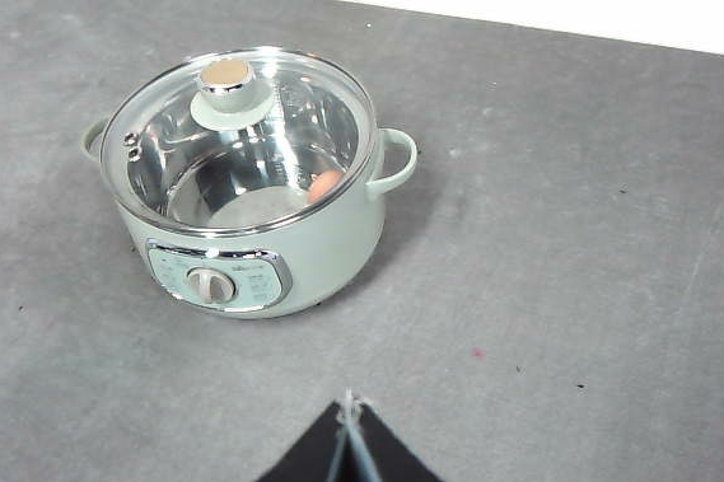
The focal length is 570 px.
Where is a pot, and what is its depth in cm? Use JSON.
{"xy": [255, 229], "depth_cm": 44.0}
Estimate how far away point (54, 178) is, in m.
0.67
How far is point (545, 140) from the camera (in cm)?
66.1
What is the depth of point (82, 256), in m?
0.61
